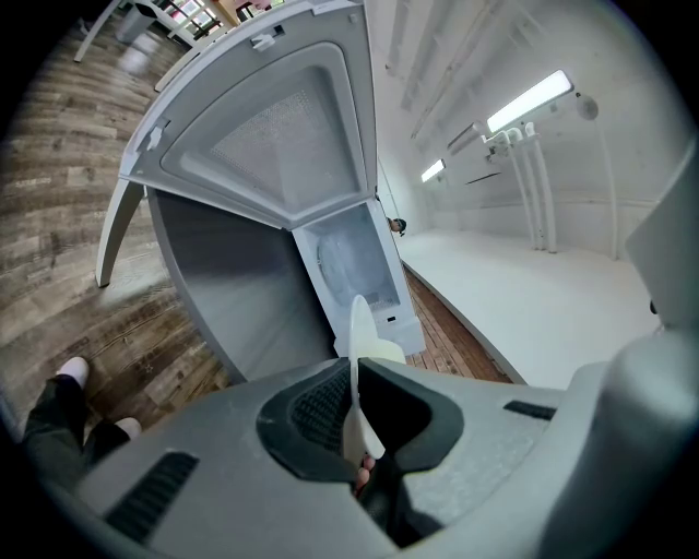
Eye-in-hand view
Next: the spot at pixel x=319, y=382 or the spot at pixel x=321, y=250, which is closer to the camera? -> the spot at pixel x=319, y=382
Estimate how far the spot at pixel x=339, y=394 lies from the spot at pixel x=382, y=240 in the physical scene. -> 0.364 metres
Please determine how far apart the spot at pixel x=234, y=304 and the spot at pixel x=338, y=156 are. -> 0.257 metres
